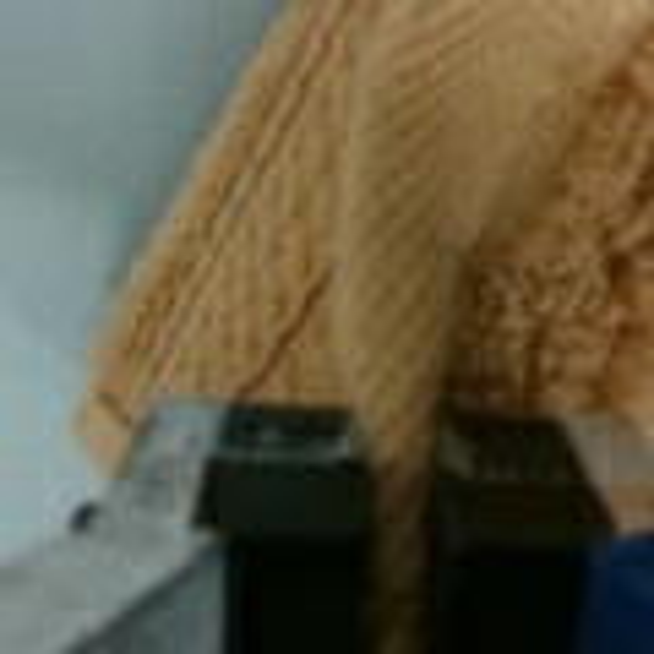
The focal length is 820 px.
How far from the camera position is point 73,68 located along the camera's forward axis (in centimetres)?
13.3

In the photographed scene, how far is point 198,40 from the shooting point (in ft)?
0.43

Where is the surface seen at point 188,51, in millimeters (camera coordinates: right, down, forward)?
(-26, -47, 131)

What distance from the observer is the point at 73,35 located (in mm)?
131

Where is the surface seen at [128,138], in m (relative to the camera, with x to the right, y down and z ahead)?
(-0.037, -0.035, 0.136)

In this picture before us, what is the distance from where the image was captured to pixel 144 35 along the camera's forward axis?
0.426 feet

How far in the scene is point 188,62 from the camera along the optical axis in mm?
131

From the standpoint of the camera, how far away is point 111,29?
0.13 meters

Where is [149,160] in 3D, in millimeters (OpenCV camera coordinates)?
(-34, -32, 137)

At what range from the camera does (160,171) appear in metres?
0.14

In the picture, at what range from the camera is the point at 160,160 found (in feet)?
0.45

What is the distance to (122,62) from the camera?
0.432 ft
